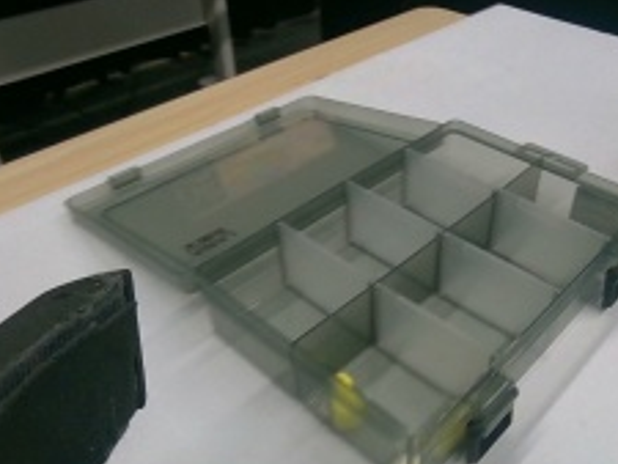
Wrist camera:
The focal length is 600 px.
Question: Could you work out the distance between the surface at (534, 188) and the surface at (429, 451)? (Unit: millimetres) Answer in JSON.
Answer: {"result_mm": 189}

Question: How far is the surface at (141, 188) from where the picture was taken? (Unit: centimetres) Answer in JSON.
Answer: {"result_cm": 39.3}

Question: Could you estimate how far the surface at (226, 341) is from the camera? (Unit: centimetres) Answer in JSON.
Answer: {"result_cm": 29.1}

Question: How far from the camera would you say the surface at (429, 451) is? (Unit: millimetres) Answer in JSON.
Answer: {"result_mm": 207}

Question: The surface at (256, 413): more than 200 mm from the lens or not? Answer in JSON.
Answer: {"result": true}

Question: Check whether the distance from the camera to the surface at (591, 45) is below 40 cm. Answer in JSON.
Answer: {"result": false}

